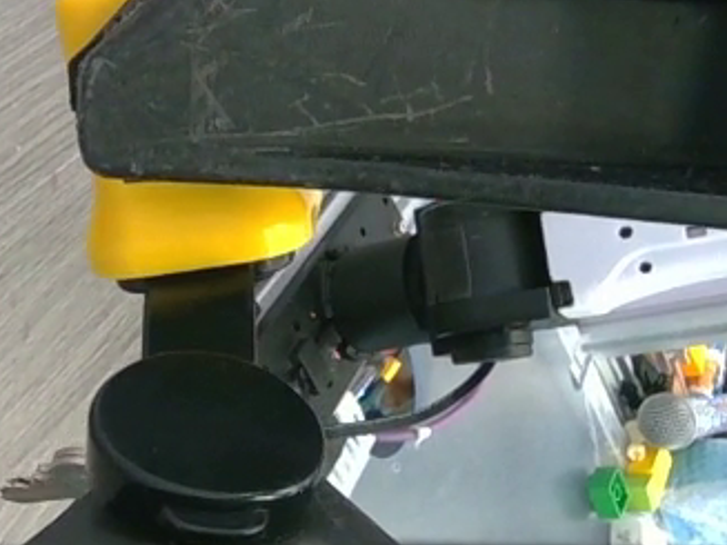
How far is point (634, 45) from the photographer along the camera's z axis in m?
0.107

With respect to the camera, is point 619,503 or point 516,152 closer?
point 516,152

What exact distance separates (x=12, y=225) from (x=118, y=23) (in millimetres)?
326

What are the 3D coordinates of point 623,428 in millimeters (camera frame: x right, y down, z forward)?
(241, 147, 944)

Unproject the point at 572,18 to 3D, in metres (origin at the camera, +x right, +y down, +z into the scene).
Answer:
(0.021, -0.027, 0.105)

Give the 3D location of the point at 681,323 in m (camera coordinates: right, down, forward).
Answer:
(0.265, 0.043, 0.855)

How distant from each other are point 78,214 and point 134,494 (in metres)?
0.364

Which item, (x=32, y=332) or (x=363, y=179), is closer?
(x=363, y=179)

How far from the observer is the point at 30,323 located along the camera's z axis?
39.7 cm

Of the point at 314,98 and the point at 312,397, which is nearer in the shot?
the point at 314,98

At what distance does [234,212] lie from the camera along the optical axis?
0.109m

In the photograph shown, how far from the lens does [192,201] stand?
107 millimetres

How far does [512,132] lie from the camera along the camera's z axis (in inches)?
4.22

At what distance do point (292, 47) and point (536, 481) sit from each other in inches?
28.06

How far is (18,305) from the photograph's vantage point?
393 millimetres

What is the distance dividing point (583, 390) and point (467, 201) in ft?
2.648

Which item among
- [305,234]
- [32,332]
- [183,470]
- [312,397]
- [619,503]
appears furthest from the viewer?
[619,503]

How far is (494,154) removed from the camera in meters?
0.107

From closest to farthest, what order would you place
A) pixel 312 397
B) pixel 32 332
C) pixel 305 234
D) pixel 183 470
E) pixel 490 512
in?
1. pixel 183 470
2. pixel 305 234
3. pixel 32 332
4. pixel 312 397
5. pixel 490 512

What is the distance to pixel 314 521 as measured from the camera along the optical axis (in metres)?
0.089

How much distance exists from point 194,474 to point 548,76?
56 millimetres

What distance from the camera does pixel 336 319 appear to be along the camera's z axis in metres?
0.550

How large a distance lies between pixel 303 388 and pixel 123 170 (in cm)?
43.3
